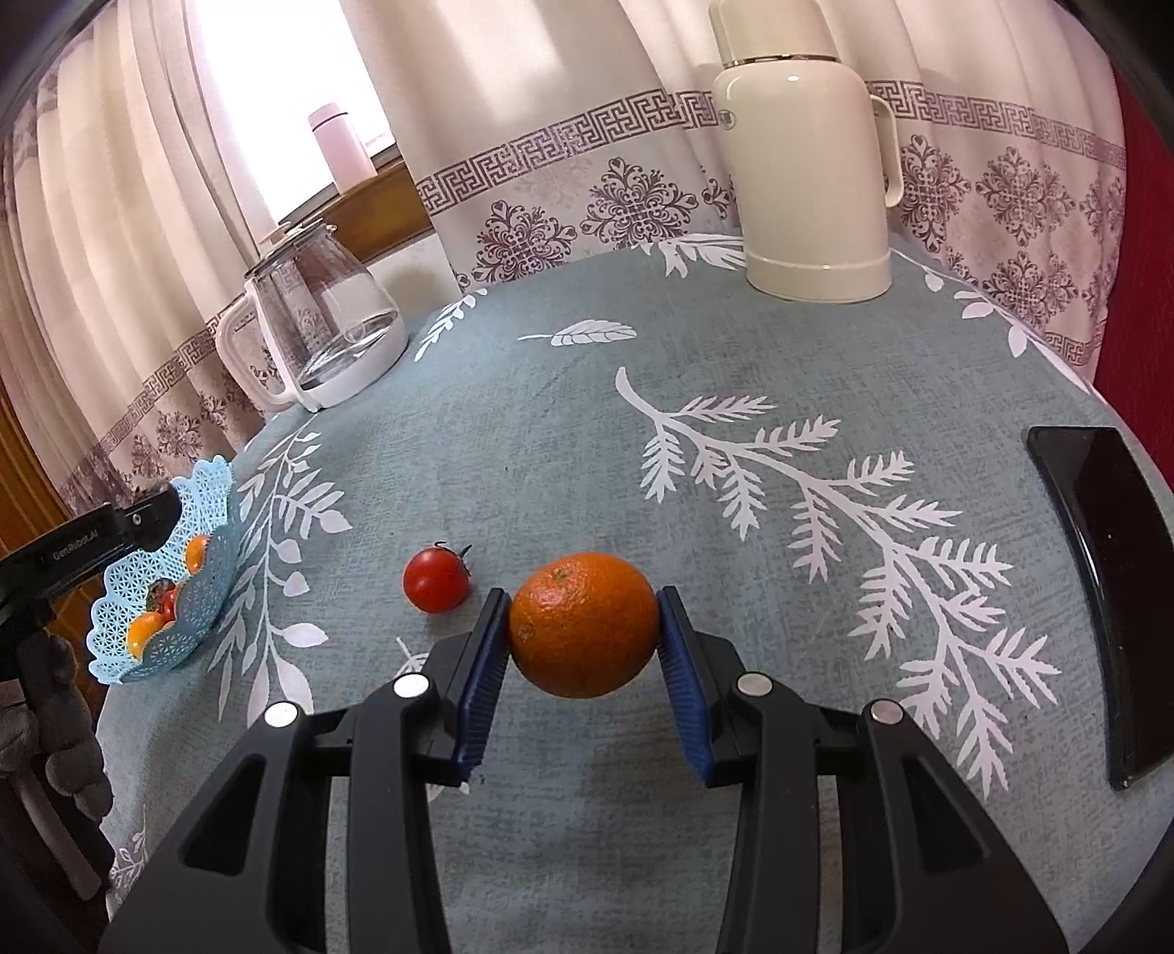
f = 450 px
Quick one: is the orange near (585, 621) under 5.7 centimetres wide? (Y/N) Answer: Y
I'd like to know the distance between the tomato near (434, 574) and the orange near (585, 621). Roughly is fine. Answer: The actual distance between the tomato near (434, 574) and the orange near (585, 621) is close to 4 inches.
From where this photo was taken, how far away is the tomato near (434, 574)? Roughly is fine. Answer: The distance between the lens and the tomato near (434, 574) is 7 inches.
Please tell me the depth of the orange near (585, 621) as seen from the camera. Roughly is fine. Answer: The orange near (585, 621) is at a depth of 4 inches.
